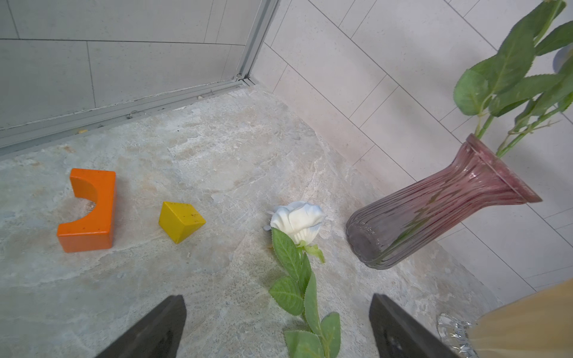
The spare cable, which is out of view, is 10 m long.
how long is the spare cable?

10 m

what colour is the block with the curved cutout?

orange

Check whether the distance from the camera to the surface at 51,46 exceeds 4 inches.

Yep

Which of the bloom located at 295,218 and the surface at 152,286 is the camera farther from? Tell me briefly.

The bloom located at 295,218.

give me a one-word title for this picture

Tabletop

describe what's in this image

A gripper's view of a stone-look surface with an orange arch block, a yellow block, a white artificial flower with leaves, and a ribbed purple glass vase holding green stems.

